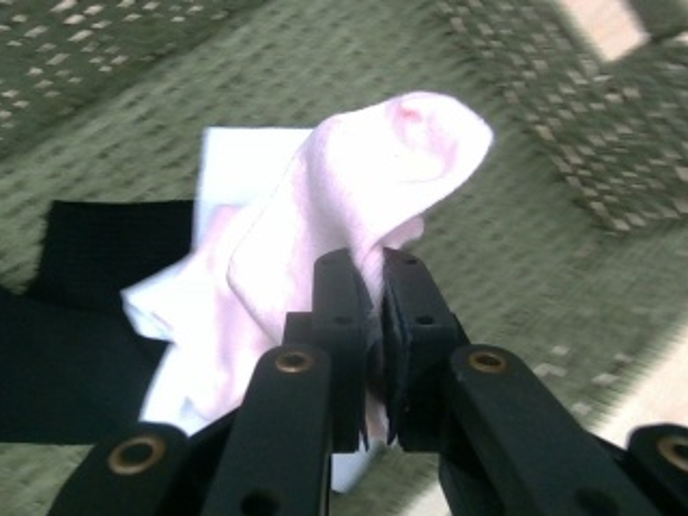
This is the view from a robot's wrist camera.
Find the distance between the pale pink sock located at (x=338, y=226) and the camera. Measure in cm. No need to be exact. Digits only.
13
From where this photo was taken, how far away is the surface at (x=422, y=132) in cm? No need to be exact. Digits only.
13
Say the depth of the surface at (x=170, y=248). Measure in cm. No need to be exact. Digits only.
24
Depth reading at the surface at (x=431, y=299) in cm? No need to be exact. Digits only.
9
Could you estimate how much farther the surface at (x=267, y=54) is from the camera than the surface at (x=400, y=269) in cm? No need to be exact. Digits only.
17
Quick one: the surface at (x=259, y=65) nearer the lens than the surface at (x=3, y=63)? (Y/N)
N
